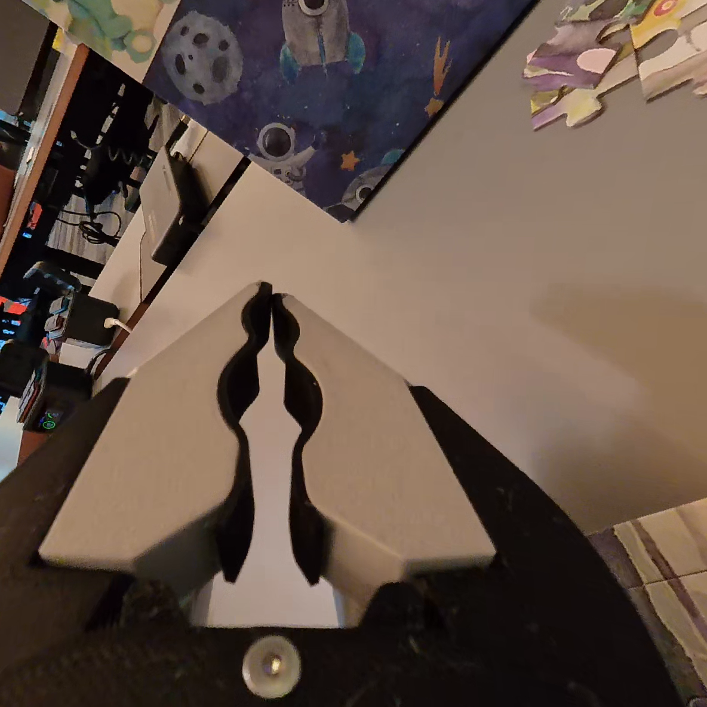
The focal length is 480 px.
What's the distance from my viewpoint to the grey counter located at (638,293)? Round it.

About 14 centimetres from the camera.

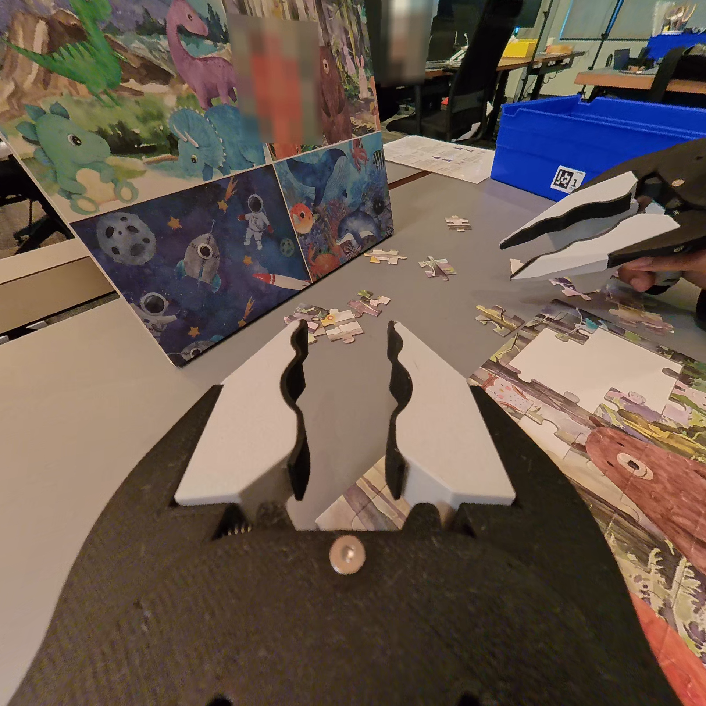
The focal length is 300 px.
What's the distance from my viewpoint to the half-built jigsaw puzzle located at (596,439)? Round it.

About 19 centimetres from the camera.

